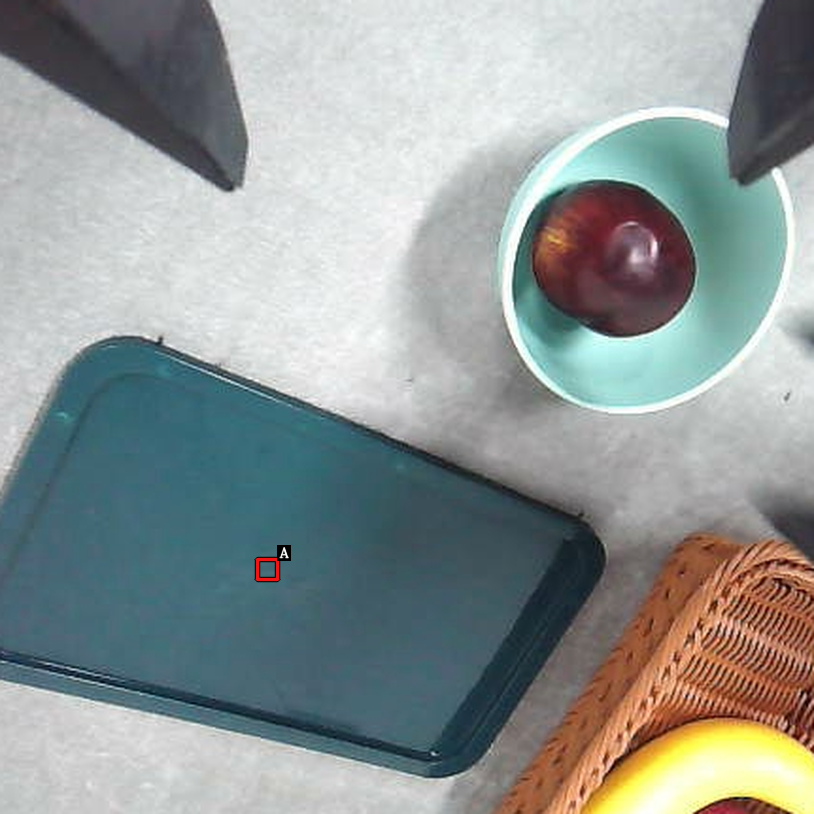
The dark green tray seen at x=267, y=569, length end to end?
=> It's about 0.271 metres long.
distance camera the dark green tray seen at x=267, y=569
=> Estimated at 0.384 metres.
